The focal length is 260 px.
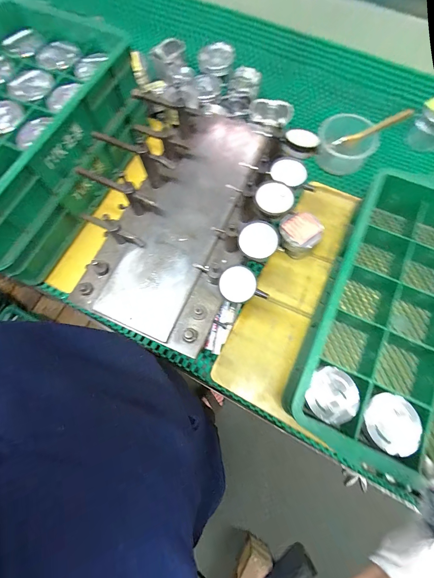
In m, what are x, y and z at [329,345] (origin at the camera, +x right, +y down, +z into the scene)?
(0.219, 0.109, 0.505)

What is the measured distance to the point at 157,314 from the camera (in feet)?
1.275

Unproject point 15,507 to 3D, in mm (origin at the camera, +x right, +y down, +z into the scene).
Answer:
(-113, 122, 145)

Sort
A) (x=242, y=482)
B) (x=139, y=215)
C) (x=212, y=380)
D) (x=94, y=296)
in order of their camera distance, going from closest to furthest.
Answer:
1. (x=94, y=296)
2. (x=139, y=215)
3. (x=212, y=380)
4. (x=242, y=482)

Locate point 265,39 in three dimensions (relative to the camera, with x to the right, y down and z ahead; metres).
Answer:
(0.138, -0.713, 0.742)

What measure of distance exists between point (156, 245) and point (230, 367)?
26.2 centimetres

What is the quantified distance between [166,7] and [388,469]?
129.4 centimetres

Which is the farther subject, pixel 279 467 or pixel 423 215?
pixel 279 467

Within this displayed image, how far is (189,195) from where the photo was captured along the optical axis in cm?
44.5

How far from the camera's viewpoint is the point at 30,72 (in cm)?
53.6

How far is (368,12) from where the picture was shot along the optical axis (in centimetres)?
87.7

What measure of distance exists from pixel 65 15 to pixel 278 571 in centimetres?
101.9

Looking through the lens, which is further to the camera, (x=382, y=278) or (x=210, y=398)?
(x=210, y=398)

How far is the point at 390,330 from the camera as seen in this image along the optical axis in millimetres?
450

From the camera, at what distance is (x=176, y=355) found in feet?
1.682

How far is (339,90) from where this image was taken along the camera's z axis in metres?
0.698

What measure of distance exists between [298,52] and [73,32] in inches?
22.47

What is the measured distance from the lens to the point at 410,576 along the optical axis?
9.50 inches

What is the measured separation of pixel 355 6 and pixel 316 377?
3.983 ft

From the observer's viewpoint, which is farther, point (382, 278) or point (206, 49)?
point (206, 49)

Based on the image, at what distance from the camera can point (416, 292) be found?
1.542 ft

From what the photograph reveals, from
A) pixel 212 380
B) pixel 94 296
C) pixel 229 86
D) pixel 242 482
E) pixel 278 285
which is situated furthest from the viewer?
pixel 242 482

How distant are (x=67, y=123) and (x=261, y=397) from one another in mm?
604
